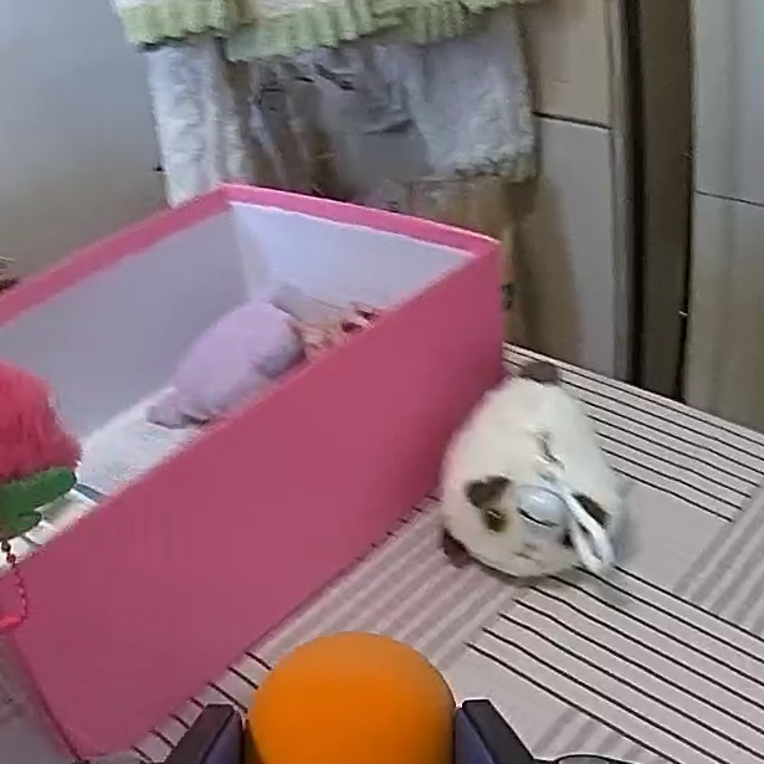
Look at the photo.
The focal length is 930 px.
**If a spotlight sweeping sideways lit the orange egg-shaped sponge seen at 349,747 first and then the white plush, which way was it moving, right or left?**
right

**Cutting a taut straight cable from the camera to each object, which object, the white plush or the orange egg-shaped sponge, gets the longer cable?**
the white plush

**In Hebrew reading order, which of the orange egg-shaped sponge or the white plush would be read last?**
the orange egg-shaped sponge

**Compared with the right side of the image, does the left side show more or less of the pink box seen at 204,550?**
more

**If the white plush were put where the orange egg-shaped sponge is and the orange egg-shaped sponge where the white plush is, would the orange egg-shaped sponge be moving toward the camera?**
no

